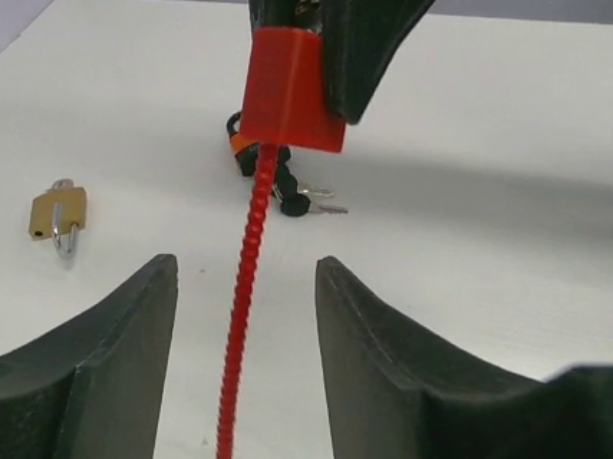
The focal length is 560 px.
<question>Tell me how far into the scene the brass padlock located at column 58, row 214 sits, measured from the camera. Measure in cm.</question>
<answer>Judging by eye, the brass padlock located at column 58, row 214 is 43 centimetres from the camera.</answer>
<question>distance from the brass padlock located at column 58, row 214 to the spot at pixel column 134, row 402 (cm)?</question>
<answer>The Euclidean distance from the brass padlock located at column 58, row 214 to the spot at pixel column 134, row 402 measures 37 centimetres.</answer>
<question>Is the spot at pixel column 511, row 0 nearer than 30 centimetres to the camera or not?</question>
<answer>Nope</answer>
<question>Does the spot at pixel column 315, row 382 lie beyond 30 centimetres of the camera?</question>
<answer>Yep</answer>
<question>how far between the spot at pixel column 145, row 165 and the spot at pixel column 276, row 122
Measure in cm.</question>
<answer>The actual distance between the spot at pixel column 145, row 165 and the spot at pixel column 276, row 122 is close to 40 centimetres.</answer>
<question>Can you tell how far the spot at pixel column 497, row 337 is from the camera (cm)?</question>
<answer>The spot at pixel column 497, row 337 lies at roughly 38 centimetres from the camera.</answer>
